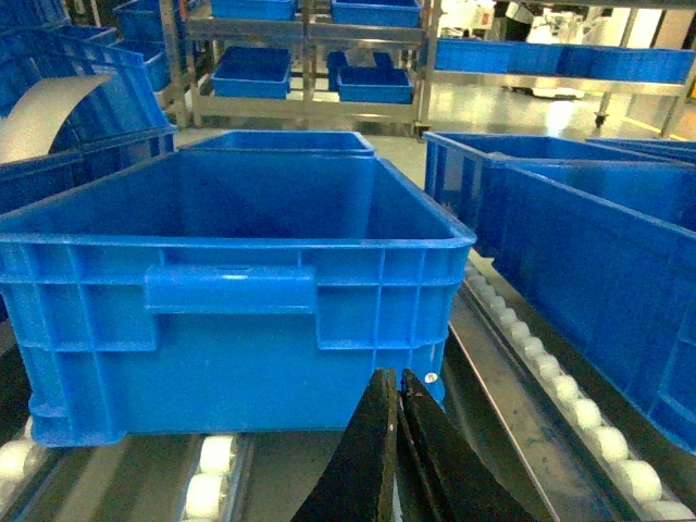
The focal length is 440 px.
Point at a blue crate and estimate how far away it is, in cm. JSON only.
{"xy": [255, 282], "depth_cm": 26.1}
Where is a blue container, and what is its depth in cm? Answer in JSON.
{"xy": [468, 163], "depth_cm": 77.4}
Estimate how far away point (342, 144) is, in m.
1.05
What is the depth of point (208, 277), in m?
0.26
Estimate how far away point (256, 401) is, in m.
0.32
